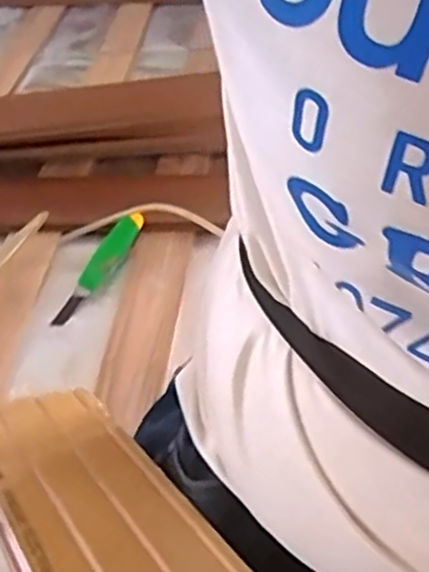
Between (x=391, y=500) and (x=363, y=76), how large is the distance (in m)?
0.18

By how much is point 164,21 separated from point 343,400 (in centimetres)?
153.0

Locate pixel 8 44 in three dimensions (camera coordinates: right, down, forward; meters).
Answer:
(-0.516, -0.606, 1.723)

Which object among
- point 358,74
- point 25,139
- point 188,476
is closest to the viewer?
point 358,74

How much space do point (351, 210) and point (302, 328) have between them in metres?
0.11

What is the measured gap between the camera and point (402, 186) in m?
0.20

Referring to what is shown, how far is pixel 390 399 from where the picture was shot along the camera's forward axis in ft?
0.96

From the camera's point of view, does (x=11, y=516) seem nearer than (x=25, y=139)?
Yes

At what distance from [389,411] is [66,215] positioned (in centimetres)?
95.4

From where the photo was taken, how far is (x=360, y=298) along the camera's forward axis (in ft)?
0.81

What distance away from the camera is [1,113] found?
1.15m

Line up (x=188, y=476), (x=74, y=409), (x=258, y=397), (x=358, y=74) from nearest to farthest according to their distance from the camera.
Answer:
(x=358, y=74) < (x=258, y=397) < (x=188, y=476) < (x=74, y=409)

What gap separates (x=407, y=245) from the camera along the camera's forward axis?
215 mm

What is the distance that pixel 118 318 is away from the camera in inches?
36.17

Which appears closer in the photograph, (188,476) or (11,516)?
(11,516)

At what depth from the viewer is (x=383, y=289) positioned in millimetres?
241

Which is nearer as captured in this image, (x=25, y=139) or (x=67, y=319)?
(x=67, y=319)

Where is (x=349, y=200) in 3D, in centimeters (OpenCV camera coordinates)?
(4.1, -2.6, 21.8)

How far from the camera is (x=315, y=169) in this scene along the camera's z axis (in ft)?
0.72

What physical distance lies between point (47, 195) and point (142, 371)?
46.4 cm

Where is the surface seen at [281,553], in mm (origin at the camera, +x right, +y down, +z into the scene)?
(36, 146, 403)

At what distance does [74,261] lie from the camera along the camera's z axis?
101.9 cm

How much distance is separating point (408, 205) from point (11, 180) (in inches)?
41.62
